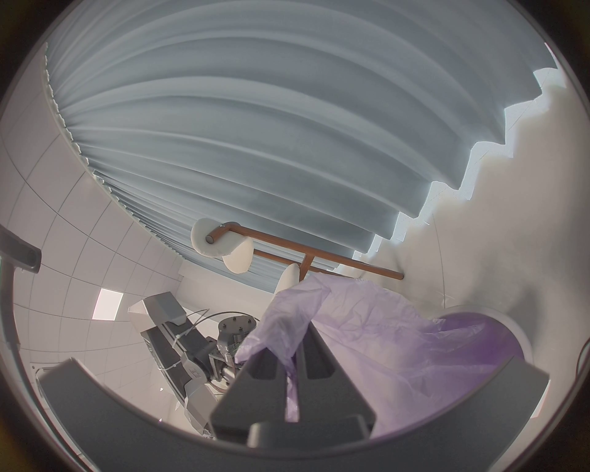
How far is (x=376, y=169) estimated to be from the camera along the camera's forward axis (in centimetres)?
46.7

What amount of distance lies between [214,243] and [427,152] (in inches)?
25.24

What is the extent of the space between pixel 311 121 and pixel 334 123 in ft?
0.228

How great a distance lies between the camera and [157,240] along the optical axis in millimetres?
2654

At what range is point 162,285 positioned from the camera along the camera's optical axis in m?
3.060

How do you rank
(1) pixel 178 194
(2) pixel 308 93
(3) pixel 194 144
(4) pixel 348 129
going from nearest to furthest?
(2) pixel 308 93
(4) pixel 348 129
(3) pixel 194 144
(1) pixel 178 194

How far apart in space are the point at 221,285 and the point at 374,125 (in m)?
4.139

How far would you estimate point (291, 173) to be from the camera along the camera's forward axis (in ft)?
1.984

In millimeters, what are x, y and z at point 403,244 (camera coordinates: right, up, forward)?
(469, -36, 608)

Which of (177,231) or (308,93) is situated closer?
(308,93)

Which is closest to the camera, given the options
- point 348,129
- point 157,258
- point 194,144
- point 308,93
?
point 308,93

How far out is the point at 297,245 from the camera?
0.521 meters

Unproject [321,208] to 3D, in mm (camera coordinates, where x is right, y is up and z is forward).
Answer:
(112, 113, 648)

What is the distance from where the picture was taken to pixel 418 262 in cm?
49.0

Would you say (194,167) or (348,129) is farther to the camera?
(194,167)

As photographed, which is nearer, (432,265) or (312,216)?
(432,265)

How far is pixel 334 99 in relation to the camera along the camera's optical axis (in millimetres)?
294

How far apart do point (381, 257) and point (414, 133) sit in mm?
587

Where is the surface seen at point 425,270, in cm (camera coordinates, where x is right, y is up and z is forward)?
(45.2, -11.8, 44.8)

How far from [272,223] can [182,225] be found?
1063mm

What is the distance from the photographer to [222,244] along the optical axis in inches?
17.26

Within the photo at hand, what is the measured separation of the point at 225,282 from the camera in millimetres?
3648

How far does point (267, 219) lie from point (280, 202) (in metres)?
0.145
